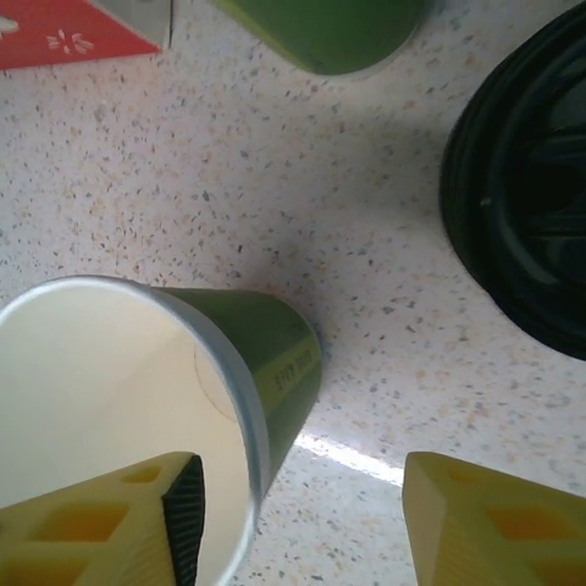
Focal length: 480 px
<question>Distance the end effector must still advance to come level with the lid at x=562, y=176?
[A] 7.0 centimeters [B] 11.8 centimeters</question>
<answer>[A] 7.0 centimeters</answer>
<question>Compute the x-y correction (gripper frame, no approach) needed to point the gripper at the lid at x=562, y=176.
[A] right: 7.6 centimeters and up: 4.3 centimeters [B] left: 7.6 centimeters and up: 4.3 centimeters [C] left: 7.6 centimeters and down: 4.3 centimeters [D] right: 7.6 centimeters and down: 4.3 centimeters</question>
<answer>[A] right: 7.6 centimeters and up: 4.3 centimeters</answer>
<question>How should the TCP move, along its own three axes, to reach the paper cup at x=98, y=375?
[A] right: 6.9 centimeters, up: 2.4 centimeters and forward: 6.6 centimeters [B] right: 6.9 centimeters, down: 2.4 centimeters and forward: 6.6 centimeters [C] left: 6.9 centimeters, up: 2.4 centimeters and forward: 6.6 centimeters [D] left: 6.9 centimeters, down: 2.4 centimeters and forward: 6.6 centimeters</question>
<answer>[D] left: 6.9 centimeters, down: 2.4 centimeters and forward: 6.6 centimeters</answer>
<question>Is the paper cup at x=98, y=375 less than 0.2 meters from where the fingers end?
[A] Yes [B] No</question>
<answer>[A] Yes</answer>
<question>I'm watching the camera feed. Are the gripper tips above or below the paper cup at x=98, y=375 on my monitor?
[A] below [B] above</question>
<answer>[A] below</answer>
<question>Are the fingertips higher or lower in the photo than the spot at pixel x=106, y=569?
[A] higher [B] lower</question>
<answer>[A] higher</answer>
